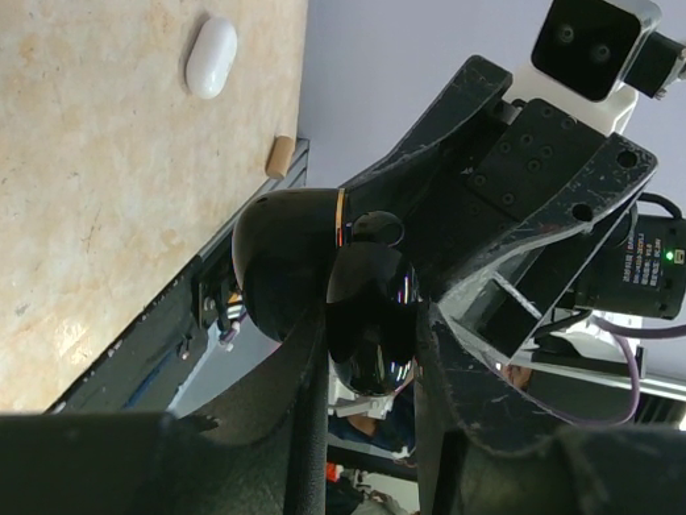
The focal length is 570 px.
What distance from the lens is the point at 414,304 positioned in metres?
0.134

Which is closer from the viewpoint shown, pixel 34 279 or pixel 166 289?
pixel 34 279

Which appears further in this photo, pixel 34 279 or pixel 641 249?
pixel 34 279

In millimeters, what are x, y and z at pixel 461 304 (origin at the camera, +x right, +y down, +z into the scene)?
(39, 15, 186)

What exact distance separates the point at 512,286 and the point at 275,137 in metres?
0.537

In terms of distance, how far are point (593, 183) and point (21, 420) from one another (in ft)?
0.701

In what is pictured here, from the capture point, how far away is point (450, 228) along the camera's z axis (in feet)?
0.776

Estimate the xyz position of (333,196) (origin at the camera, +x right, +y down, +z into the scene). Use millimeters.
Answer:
(-2, -15, 145)

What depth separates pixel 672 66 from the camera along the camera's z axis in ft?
0.757

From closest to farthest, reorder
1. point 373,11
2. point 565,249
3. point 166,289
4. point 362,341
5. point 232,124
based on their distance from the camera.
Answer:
point 362,341 → point 565,249 → point 166,289 → point 232,124 → point 373,11

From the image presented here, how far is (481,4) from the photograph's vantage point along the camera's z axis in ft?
2.379

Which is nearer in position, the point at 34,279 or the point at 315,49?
the point at 34,279

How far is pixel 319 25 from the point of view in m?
0.785

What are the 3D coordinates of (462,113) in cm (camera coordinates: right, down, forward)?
(5.0, -6.0, 23.2)

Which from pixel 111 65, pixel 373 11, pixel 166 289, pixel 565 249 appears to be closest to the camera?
pixel 565 249

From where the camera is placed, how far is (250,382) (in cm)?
9.4

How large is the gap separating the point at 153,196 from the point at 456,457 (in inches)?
15.53

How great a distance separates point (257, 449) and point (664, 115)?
2.750 ft

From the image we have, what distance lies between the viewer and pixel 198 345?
576 millimetres

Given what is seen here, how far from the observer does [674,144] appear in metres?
0.749

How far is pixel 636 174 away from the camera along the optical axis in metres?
0.212

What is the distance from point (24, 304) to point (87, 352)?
0.082m

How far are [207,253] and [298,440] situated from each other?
501 millimetres
